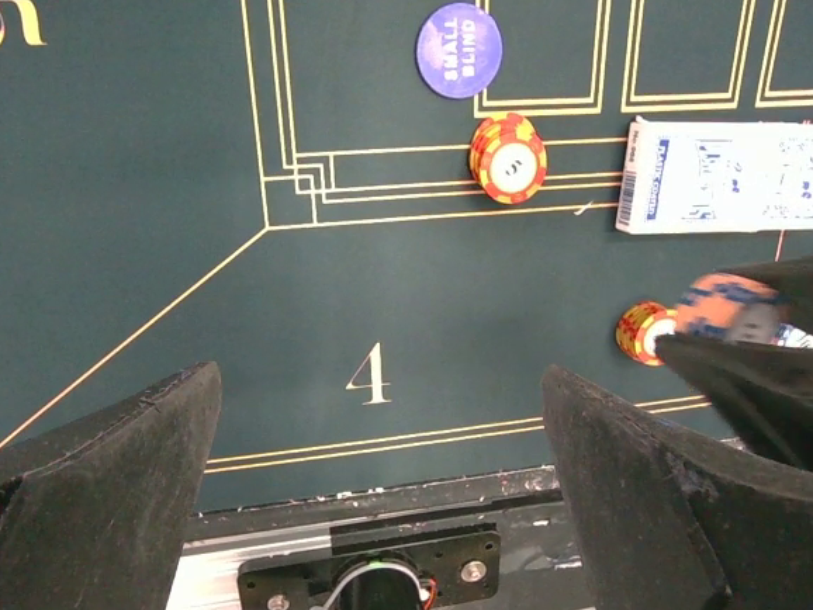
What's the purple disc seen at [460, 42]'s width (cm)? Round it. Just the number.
5
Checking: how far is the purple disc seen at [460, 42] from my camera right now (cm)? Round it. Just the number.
30
